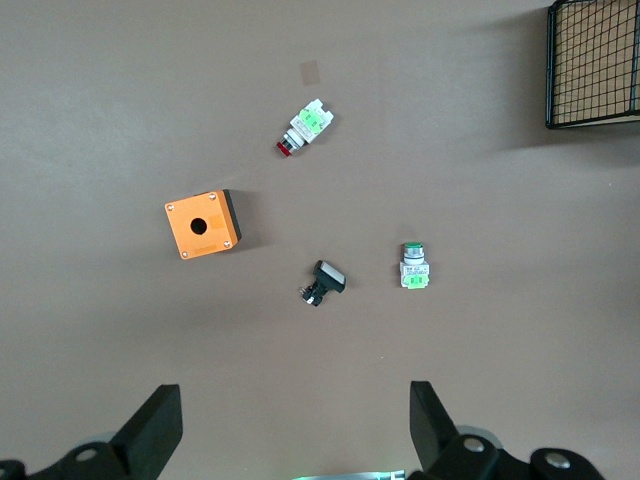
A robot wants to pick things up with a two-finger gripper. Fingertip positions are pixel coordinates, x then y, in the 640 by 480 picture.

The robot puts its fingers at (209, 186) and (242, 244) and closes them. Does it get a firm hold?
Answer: Yes

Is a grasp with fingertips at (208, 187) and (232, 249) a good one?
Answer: Yes

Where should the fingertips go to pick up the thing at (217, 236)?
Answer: [[203, 188], [224, 251]]

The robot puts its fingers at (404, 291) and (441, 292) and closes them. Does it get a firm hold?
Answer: No

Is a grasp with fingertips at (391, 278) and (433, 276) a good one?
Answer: Yes

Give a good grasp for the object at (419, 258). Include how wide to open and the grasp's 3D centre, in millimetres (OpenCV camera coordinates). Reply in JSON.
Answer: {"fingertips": [[393, 264], [431, 263]], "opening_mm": 57, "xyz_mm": [132, 29, 575]}

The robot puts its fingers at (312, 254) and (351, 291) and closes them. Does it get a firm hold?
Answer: Yes

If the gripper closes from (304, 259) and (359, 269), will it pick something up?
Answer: No

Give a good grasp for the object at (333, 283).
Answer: [[306, 305], [337, 263]]

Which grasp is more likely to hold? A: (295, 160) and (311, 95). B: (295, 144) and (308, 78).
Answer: A

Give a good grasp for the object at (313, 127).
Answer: [[289, 114], [318, 145]]

